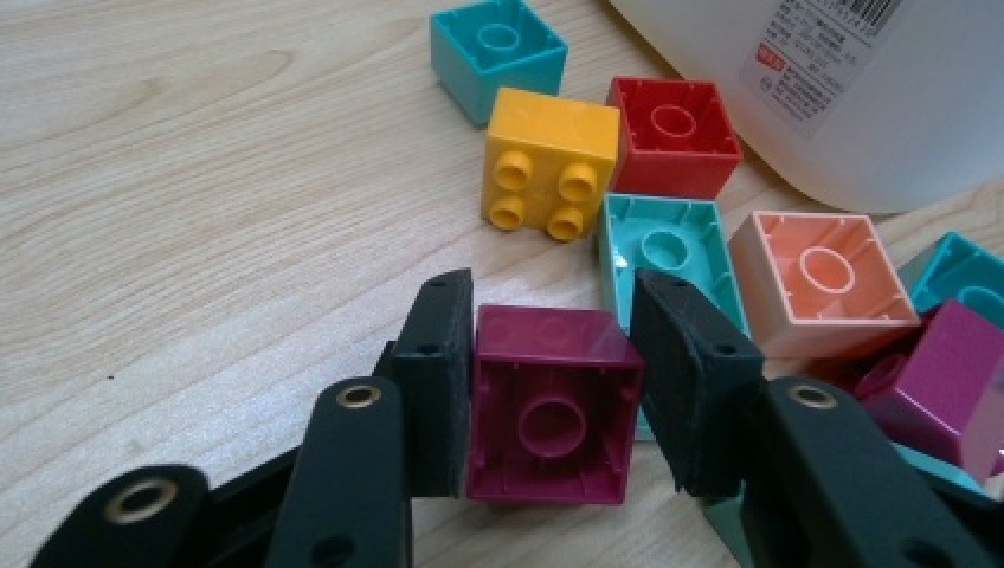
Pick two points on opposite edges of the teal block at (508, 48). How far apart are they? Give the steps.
True size ≈ 3.8 cm
Edges: (440, 77), (551, 31)
Size in the image = sqrt((551 - 440)^2 + (77 - 31)^2) = 120 px
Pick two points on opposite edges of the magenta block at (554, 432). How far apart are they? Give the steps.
True size ≈ 3.2 cm
Edges: (551, 501), (561, 312)
Size in the image = sqrt((561 - 551)^2 + (501 - 312)^2) = 189 px
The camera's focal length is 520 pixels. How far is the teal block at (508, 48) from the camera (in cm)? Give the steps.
Distance from the camera = focal length * true size / size in the image = 520 * 3.8 / 120 = 16.5 cm
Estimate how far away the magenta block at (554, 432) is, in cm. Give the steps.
Distance from the camera = focal length * true size / size in the image = 520 * 3.2 / 189 = 8.8 cm
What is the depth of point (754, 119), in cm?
15.4
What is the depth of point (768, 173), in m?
0.167
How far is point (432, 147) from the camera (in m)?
0.160
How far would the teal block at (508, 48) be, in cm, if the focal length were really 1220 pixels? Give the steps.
Distance from the camera = focal length * true size / size in the image = 1220 * 3.8 / 120 = 38.6 cm
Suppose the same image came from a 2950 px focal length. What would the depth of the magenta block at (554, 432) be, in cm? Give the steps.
Distance from the camera = focal length * true size / size in the image = 2950 * 3.2 / 189 = 49.9 cm
